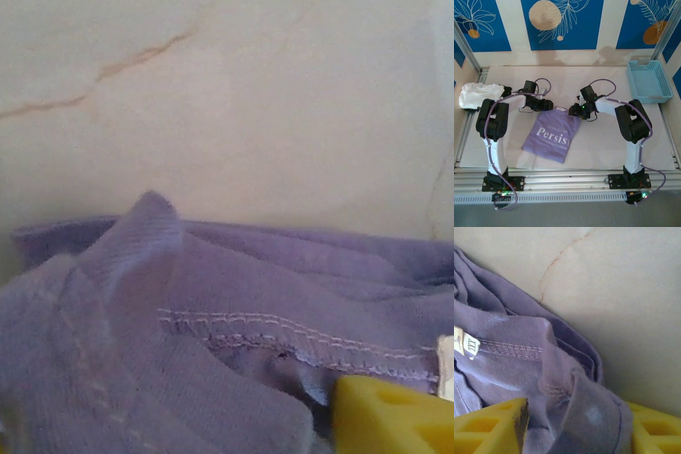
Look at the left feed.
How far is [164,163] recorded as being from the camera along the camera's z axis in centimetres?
10.1

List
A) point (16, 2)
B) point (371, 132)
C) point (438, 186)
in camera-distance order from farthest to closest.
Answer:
1. point (438, 186)
2. point (371, 132)
3. point (16, 2)

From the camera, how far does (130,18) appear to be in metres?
0.095

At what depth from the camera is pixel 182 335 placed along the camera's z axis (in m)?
0.078

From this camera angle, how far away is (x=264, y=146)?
0.117m

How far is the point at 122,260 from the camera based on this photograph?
0.073 metres

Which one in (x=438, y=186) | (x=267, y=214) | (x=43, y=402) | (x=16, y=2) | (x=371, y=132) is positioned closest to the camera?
(x=43, y=402)

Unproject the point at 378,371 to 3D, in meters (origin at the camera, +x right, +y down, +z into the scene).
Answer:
(0.031, 0.030, 0.095)

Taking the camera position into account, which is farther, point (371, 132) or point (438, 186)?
point (438, 186)

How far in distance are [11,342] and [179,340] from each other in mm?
27

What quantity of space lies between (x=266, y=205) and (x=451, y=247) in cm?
7.6

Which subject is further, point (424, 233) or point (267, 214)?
point (424, 233)

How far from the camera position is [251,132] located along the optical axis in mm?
114

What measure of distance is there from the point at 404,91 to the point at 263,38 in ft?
0.187

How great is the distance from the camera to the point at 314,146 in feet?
0.415

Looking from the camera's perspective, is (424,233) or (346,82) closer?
(346,82)

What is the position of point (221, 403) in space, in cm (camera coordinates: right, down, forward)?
(-0.1, 2.8, 7.2)

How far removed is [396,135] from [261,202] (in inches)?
2.25

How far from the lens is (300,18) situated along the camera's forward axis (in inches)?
4.80

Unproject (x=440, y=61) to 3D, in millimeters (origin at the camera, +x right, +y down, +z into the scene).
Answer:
(72, -56, 157)

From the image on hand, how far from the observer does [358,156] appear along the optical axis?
0.447ft
